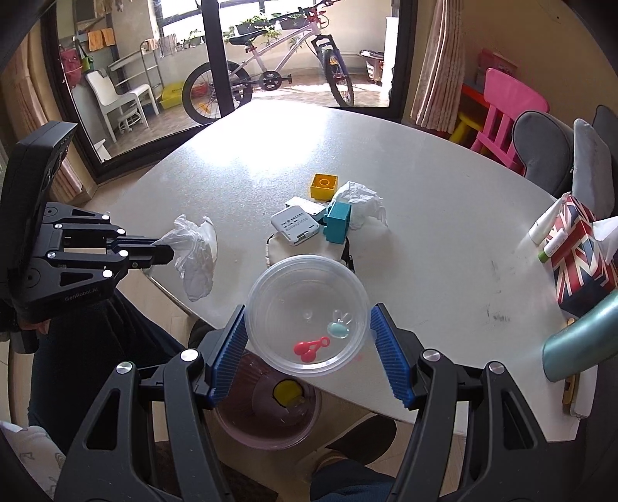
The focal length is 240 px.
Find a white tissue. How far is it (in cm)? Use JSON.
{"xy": [194, 245], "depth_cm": 17.5}
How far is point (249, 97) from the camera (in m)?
1.339
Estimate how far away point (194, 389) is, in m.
0.061
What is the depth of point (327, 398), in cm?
54.3
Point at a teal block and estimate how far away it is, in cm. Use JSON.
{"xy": [338, 218], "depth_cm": 23.0}
